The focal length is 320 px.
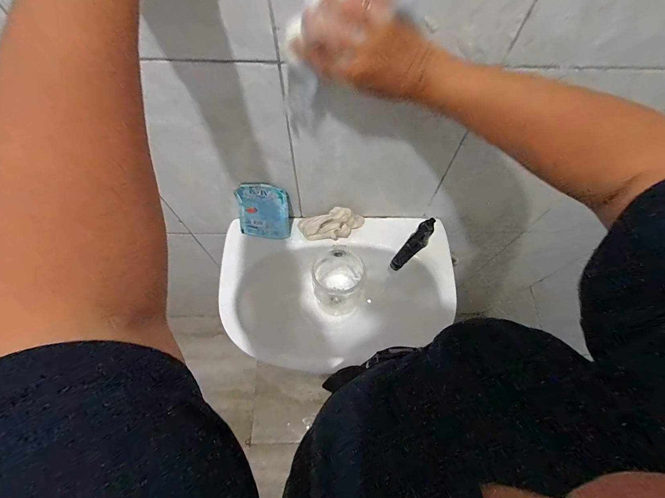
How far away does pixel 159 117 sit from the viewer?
1.423ft

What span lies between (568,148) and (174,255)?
47.79 inches

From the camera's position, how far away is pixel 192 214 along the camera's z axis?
646 mm

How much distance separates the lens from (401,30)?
295mm

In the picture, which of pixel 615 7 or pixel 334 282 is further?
pixel 334 282

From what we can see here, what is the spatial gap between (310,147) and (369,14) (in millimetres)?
211

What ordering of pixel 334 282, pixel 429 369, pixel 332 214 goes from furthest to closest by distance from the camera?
pixel 334 282, pixel 332 214, pixel 429 369

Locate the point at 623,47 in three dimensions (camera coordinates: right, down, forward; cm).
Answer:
(30.8, -21.2, 33.8)

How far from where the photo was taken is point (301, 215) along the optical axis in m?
0.649

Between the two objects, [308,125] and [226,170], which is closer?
[308,125]

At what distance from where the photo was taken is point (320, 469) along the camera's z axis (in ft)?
0.856

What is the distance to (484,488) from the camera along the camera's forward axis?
0.650 ft

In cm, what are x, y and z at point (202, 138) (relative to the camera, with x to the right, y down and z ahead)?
(-18.4, -15.6, 46.7)

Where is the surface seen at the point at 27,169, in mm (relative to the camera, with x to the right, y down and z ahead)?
(-126, -33, 138)

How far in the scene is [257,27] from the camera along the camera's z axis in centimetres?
32.7

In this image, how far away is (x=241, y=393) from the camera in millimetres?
1223

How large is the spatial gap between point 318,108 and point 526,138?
0.236 meters

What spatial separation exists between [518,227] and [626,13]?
0.433m

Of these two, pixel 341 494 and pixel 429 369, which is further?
pixel 429 369

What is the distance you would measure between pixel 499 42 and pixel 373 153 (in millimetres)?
206

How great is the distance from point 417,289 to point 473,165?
260 mm

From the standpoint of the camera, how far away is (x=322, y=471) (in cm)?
26.1

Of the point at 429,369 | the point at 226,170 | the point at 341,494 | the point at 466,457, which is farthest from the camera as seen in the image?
the point at 226,170
